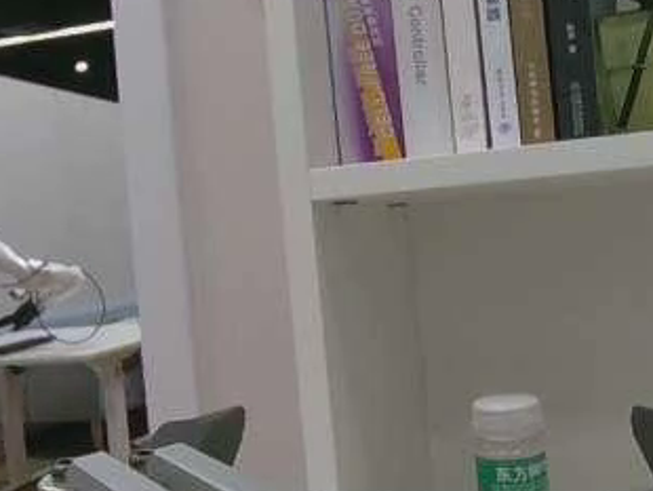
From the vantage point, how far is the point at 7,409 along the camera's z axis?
393.4 centimetres

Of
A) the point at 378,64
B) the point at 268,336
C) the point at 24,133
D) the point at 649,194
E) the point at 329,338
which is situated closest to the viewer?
the point at 329,338

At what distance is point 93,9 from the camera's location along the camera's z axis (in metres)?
6.611

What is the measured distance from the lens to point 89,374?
4503 millimetres

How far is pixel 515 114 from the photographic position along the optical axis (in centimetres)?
48.3

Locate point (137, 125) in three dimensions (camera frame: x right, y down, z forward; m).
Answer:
(-0.171, -0.111, 0.773)

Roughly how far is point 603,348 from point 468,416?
0.125 metres

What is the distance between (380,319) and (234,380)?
226 millimetres

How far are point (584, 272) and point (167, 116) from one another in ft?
1.289

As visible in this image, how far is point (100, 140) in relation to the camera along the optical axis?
18.156ft

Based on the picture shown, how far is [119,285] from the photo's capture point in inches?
212.67

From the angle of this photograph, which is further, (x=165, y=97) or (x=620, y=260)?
(x=165, y=97)

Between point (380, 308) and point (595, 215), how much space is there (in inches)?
7.81

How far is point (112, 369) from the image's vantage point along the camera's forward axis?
3.067 m

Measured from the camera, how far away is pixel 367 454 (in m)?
0.530

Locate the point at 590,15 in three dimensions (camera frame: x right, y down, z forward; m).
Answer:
(0.158, -0.137, 0.480)

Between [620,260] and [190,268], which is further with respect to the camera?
[190,268]

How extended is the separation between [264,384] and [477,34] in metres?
0.393

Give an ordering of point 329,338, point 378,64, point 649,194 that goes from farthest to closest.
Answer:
1. point 649,194
2. point 378,64
3. point 329,338

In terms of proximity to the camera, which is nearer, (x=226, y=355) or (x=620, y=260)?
(x=620, y=260)

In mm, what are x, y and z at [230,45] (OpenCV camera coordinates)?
(-85, -181, 751)

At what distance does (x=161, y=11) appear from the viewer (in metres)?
0.761

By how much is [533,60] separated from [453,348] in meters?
0.287
